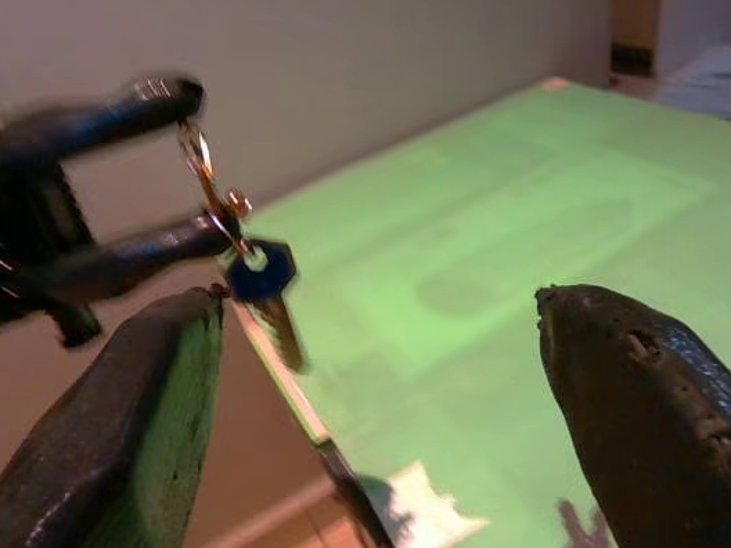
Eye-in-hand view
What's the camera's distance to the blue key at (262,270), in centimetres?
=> 16.4
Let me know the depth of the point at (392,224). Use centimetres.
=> 52.6
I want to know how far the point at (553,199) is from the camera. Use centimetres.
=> 50.4
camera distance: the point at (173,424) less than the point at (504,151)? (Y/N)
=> Y
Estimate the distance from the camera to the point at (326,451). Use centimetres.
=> 35.3
